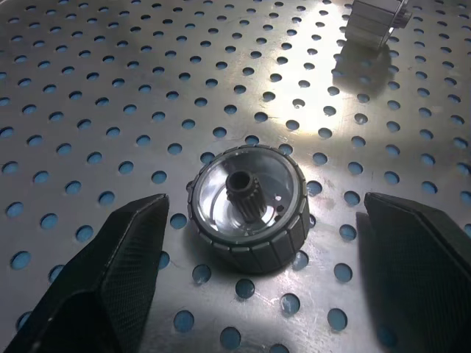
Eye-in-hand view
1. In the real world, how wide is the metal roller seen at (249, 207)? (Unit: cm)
The metal roller seen at (249, 207): about 3.9 centimetres.
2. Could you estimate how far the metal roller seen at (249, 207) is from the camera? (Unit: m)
0.081 metres, roughly.
